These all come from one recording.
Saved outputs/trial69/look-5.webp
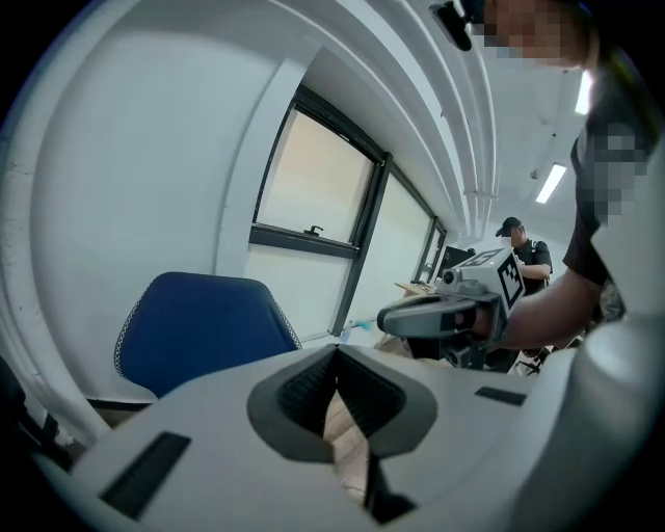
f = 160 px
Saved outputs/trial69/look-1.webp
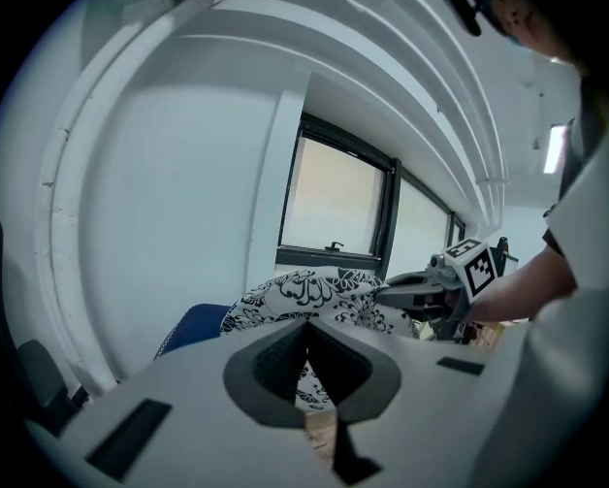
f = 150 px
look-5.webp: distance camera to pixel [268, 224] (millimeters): 843
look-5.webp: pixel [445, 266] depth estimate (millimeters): 1549
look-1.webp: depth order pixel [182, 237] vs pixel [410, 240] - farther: pixel [410, 240]
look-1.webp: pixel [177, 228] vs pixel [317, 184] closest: pixel [177, 228]
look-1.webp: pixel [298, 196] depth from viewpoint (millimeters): 885
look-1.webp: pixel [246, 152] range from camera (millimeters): 435
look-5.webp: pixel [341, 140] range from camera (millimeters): 921
